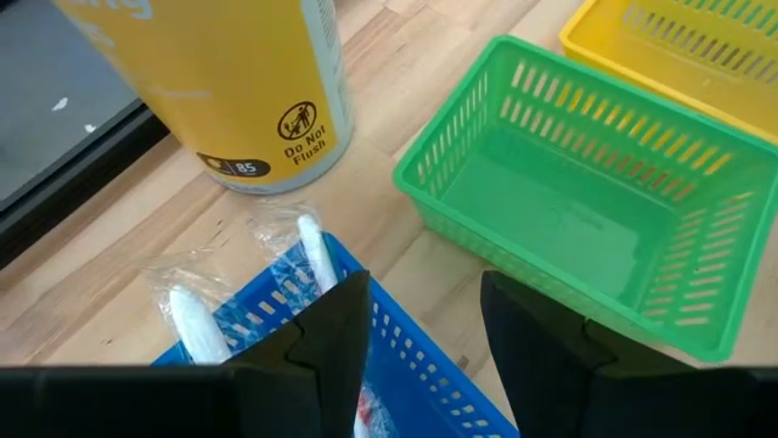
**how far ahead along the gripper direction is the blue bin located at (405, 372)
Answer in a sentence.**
The blue bin located at (405, 372) lies ahead of the gripper tips, along the gripper axis, by 5.4 cm.

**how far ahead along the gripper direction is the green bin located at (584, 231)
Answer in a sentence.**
The green bin located at (584, 231) lies ahead of the gripper tips, along the gripper axis, by 11.5 cm.

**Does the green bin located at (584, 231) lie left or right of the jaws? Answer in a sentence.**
The green bin located at (584, 231) lies to the gripper's right.

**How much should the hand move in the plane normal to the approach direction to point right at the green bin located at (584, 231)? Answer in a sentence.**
To center the green bin located at (584, 231) on the tool axis, the gripper moves 10.0 cm to the right and 2.7 cm down.

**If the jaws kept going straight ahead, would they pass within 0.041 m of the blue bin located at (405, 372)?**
No

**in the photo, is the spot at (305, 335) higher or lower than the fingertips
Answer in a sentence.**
In the photo, the spot at (305, 335) appears lower than the fingertips.

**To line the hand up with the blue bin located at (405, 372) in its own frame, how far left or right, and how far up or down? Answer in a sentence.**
The in-plane displacement from the gripper axis to the blue bin located at (405, 372) amounts to 0.4 cm to the left and 7.5 cm down.

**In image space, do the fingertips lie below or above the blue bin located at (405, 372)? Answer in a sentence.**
The fingertips appear above the blue bin located at (405, 372) in the image.

